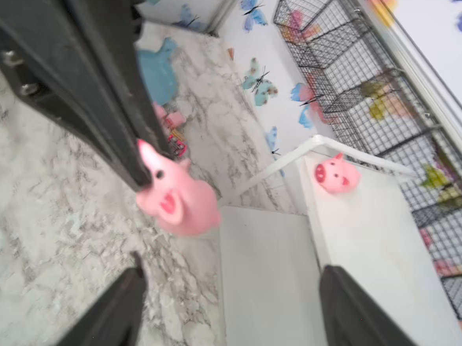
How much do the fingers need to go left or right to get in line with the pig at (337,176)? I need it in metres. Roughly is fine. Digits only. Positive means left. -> -0.11
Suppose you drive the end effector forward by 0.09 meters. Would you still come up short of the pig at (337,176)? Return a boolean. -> true
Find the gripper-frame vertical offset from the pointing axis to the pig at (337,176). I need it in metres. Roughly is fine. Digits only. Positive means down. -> 0.06
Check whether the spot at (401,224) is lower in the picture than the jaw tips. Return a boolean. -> false
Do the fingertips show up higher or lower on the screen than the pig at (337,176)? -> lower
